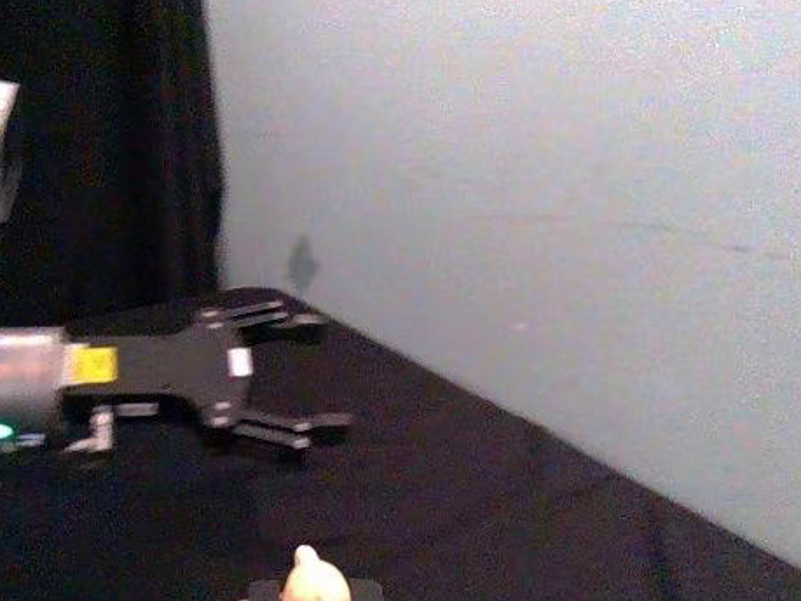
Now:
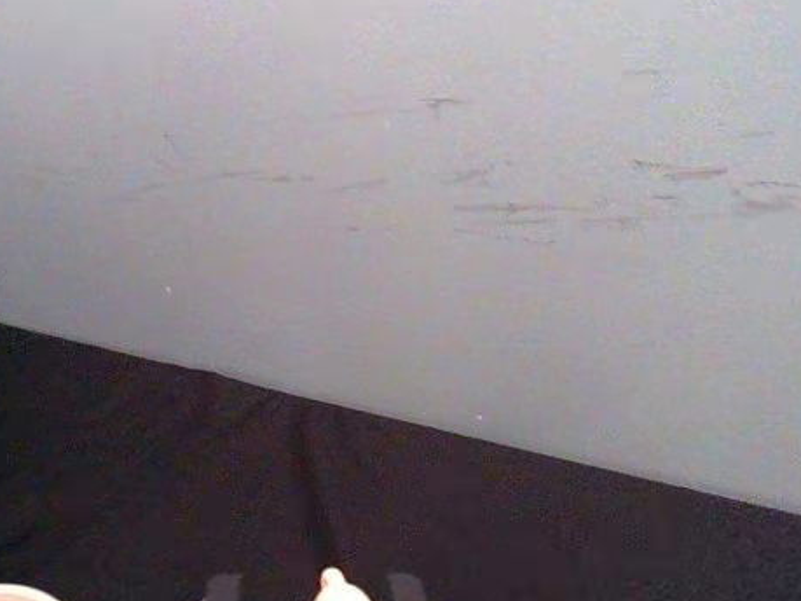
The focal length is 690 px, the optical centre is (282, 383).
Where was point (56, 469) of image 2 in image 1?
[367, 477]
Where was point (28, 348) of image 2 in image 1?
[335, 338]
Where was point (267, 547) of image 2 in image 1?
out of view
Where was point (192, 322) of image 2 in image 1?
[535, 368]
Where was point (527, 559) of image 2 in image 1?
out of view
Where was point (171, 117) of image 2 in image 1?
[612, 154]
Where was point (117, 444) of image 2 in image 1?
[433, 473]
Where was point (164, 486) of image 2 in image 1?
[488, 539]
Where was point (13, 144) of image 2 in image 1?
[399, 139]
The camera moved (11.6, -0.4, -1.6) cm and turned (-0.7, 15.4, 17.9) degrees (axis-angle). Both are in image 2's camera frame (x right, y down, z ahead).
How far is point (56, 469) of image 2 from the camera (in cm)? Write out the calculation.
Same point in image 1: (367, 477)
Lens distortion: small
Corrected for the turn = (367, 477) rotated by (0.7, -15.4, -17.9) degrees = (207, 467)
Disparity in x = 207 − 56 = 151 px
Pixels from centre = 207 − 282 = -75 px
Depth = (focal length × move right − pixels from centre × move ahead) ÷ disparity = (690 × 11.6 − (-75) × (-1.6)) ÷ 151 = (8004 − 120) ÷ 151 = 7884 ÷ 151 = 52.2 cm
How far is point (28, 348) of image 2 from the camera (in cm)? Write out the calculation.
Same point in image 1: (335, 338)
Lens distortion: small
Corrected for the turn = (335, 338) rotated by (0.7, -15.4, -17.9) degrees = (133, 344)
Disparity in x = 133 − 28 = 105 px
Pixels from centre = 133 − 282 = -149 px
Depth = (focal length × move right − pixels from centre × move ahead) ÷ disparity = (690 × 11.6 − (-149) × (-1.6)) ÷ 105 = (8004 − 238.4) ÷ 105 = 7765.6 ÷ 105 = 74.0 cm
